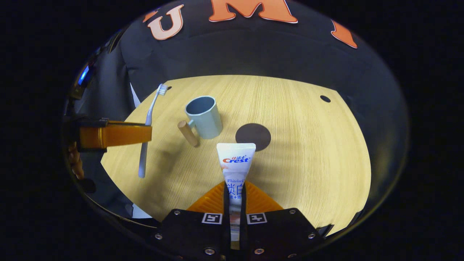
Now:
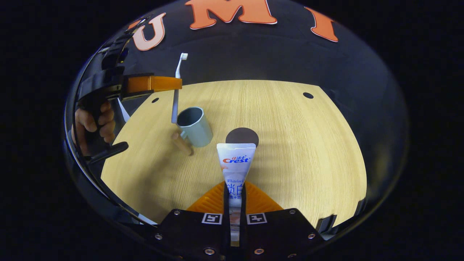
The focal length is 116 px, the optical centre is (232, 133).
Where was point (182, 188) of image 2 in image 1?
[181, 180]
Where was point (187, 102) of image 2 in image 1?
[200, 92]
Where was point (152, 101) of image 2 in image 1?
[165, 89]
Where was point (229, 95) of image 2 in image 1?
[244, 89]
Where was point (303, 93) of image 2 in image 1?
[321, 96]
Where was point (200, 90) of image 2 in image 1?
[215, 82]
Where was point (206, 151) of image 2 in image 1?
[212, 144]
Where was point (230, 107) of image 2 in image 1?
[244, 101]
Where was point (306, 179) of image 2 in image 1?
[314, 185]
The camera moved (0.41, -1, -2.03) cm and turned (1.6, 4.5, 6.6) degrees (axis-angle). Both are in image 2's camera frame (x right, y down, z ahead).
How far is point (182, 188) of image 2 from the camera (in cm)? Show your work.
Match in image 1: (181, 180)
Lens distortion: too large to triangulate
Depth ≈ 25.1 cm
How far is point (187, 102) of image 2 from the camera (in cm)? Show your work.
Match in image 1: (200, 92)
Lens distortion: too large to triangulate
Depth ≈ 51.1 cm
